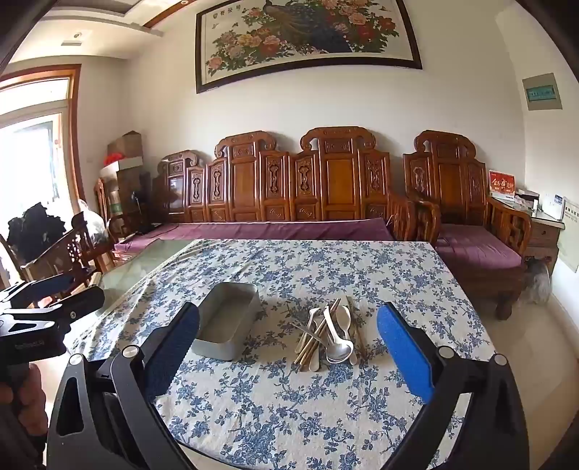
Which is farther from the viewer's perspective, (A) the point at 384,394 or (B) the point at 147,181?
(B) the point at 147,181

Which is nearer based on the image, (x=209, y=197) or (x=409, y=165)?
(x=409, y=165)

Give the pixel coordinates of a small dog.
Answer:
[539, 278]

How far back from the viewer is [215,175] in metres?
1.681

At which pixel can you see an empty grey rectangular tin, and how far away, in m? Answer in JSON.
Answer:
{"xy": [229, 320], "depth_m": 0.504}

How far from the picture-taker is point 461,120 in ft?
3.552

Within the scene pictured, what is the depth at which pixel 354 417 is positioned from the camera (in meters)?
0.258

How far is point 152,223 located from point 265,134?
1.344 meters

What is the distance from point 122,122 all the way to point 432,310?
10.161 ft

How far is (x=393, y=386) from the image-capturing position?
0.967ft

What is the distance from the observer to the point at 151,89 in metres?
1.572

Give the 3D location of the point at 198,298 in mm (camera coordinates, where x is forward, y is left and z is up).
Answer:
(598, 261, -157)

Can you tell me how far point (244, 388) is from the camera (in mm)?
328

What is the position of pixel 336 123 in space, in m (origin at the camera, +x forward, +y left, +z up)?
(1.375, -0.337, 0.849)

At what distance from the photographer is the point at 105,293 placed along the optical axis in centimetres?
62.3

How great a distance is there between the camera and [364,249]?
0.789 metres

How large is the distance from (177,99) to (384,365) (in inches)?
91.80

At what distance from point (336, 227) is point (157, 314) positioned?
1097 mm

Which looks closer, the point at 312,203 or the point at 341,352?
the point at 341,352
